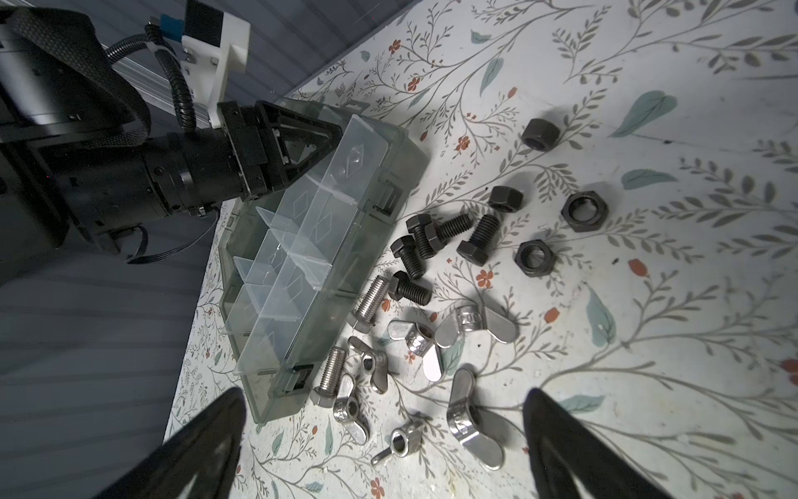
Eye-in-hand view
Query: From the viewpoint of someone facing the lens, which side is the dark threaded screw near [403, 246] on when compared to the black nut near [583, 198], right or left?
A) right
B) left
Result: A)
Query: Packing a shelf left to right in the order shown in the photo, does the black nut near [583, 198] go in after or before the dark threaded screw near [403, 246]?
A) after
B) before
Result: A)
